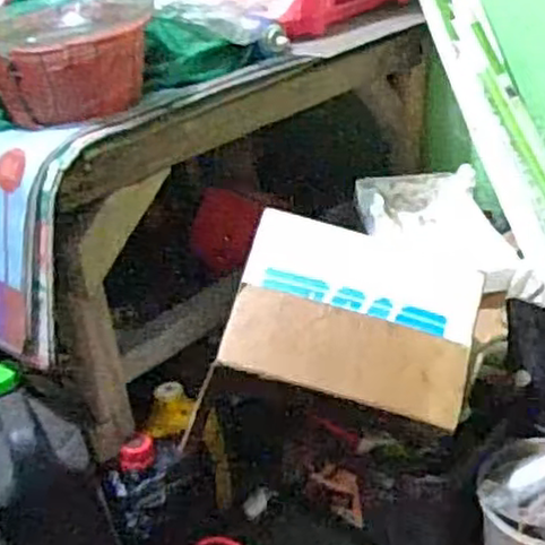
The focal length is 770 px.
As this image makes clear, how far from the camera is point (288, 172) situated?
3.832ft

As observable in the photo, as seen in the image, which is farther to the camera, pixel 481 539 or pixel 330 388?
pixel 481 539

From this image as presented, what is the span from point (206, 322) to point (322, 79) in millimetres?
387

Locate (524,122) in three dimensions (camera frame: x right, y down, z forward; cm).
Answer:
(37.1, -22.1, 109.6)

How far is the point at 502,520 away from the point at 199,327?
47.8 centimetres

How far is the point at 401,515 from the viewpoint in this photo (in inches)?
38.79

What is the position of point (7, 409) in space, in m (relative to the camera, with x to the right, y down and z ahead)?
(-0.300, 0.155, 0.920)

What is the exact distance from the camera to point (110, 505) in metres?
0.93

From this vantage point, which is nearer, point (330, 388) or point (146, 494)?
point (330, 388)

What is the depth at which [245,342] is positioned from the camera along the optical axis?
0.84 meters

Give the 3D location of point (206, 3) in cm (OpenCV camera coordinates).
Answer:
(-7.9, -32.4, 92.2)

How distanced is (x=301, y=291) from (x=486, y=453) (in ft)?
1.10

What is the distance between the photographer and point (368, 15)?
3.790 ft

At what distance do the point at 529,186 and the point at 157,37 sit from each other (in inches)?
22.20

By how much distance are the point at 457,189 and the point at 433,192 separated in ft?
0.13

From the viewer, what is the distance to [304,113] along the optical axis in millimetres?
1146

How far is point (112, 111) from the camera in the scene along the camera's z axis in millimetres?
887

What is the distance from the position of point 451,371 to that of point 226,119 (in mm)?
429

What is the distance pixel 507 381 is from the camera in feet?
3.13

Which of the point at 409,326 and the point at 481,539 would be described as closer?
the point at 409,326

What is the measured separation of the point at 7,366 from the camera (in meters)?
0.94
